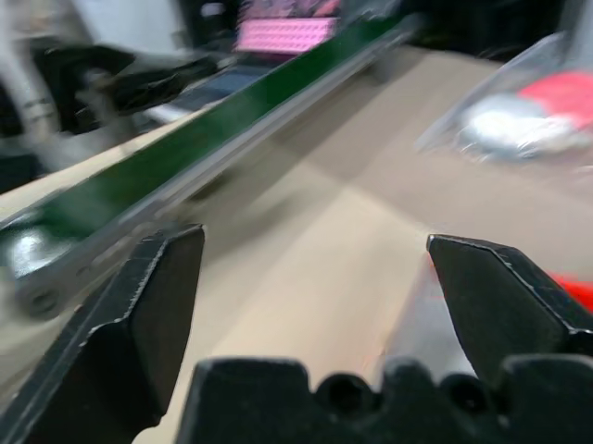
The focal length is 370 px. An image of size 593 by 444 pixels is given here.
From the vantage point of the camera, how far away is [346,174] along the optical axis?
0.414 metres

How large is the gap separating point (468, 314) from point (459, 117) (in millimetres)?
396

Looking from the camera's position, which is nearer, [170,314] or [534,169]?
[170,314]

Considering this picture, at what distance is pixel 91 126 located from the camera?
0.893 feet

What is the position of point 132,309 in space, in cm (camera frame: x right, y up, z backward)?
(-2.7, -1.5, -6.1)

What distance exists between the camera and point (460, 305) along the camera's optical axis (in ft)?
0.296

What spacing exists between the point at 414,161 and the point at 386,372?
15.29 inches

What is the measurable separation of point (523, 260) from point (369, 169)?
0.350 m

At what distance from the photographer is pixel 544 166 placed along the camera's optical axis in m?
0.348

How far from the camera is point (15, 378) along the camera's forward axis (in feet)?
0.910

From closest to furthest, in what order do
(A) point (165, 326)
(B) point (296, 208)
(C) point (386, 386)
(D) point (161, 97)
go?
(C) point (386, 386), (A) point (165, 326), (D) point (161, 97), (B) point (296, 208)

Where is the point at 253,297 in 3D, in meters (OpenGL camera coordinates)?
(-0.033, -0.062, -0.301)

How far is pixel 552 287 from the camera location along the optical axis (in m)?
0.067

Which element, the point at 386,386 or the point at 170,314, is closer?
the point at 386,386

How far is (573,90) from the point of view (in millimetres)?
392

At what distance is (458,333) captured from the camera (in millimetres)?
91

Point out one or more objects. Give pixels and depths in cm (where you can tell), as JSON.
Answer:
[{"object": "tan table", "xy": [325, 240], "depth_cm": 33.8}, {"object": "long green belt", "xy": [212, 130]}, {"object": "pink screen", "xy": [283, 31]}, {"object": "orange-red shoebox", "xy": [576, 289]}]
